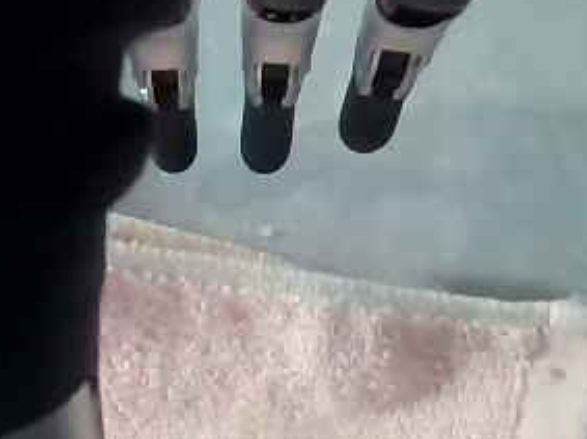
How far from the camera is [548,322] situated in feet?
0.689

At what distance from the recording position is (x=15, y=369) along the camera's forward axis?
0.167ft

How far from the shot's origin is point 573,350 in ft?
0.694

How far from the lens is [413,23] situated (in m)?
0.122

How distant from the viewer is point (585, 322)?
0.214 metres

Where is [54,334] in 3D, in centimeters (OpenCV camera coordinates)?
(-2.1, 1.0, 5.3)

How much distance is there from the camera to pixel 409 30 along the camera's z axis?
12.4cm

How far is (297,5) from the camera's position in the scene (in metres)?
0.116

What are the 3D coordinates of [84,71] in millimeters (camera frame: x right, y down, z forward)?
(-17, -12, 52)

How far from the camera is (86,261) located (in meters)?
0.056

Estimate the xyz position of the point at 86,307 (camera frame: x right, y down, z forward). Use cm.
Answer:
(-2.0, 0.8, 5.7)

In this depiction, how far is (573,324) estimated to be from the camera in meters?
0.212
